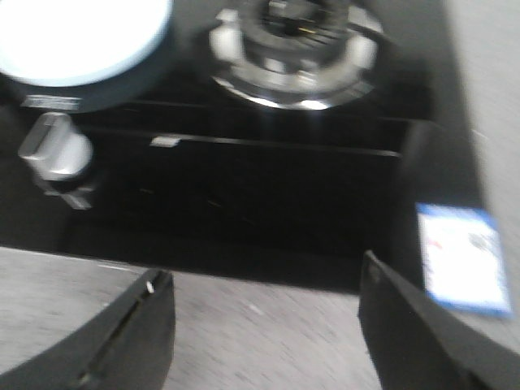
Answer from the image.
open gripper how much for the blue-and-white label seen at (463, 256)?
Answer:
about 5.3 centimeters
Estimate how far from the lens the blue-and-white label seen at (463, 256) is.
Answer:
about 26.6 centimeters
